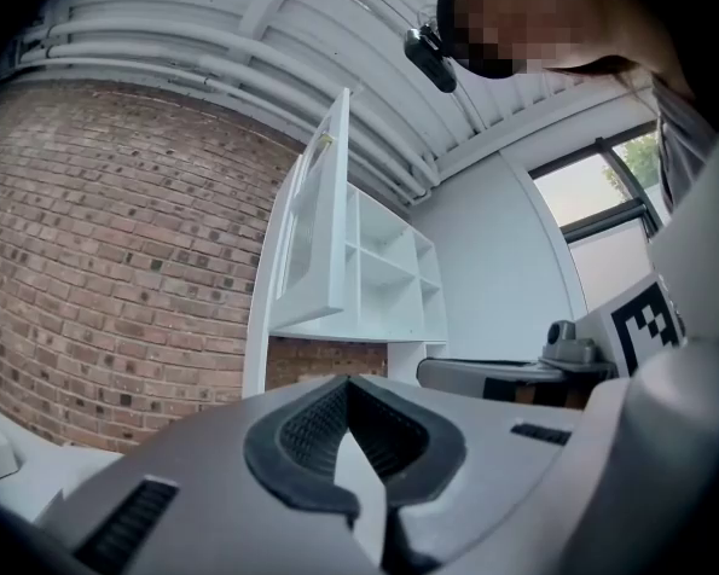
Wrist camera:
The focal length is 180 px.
Of the surface at (x=463, y=311) and the surface at (x=312, y=125), is the latter farther from the camera? Reply YES or NO. Answer: NO.
In this picture, how far from the camera is the surface at (x=502, y=195)? I need it in inches. Answer: ~47.8 in.
Work out how far the surface at (x=451, y=286) is from the camera's viewpoint. I need it in inches. Answer: ~56.1 in.
